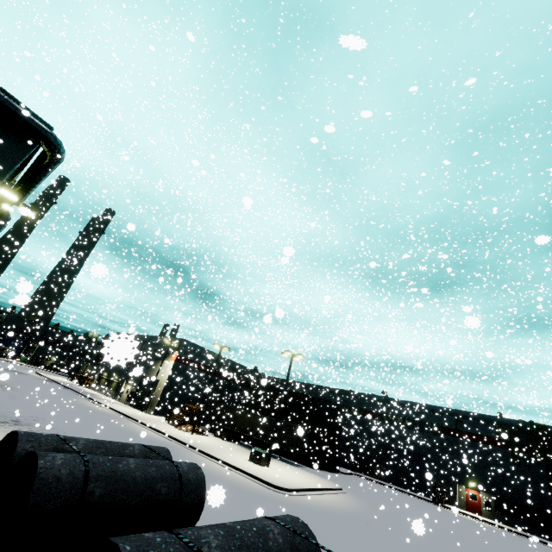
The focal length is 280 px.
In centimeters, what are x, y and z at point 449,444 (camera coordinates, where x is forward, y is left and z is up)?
(3578, -2253, -2186)

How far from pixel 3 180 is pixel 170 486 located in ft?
58.2

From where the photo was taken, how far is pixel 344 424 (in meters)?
44.2

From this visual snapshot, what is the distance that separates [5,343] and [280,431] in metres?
80.2

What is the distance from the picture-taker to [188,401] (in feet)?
140

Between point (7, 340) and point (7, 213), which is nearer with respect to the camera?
point (7, 213)

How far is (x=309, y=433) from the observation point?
111 ft

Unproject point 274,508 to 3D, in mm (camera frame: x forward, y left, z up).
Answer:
(14500, 68, -12212)

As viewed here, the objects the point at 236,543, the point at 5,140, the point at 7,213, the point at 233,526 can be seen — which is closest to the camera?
the point at 236,543

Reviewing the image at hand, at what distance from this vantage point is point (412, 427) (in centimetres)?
3919

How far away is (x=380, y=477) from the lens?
38.2 meters

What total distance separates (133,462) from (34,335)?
9715 centimetres

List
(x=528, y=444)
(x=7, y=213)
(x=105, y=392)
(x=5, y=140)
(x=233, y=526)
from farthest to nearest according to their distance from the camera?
1. (x=105, y=392)
2. (x=528, y=444)
3. (x=7, y=213)
4. (x=5, y=140)
5. (x=233, y=526)

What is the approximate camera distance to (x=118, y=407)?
116 feet

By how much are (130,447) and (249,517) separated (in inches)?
448

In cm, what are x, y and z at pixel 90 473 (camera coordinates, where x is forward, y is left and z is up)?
(308, 207, -221)

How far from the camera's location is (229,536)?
2.35m

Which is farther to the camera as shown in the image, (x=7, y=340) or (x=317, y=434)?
(x=7, y=340)

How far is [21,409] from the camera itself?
20469mm

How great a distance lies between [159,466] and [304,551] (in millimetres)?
2167

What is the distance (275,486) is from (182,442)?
10.4 m

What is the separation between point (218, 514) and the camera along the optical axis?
11641 mm

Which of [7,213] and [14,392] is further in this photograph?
[7,213]
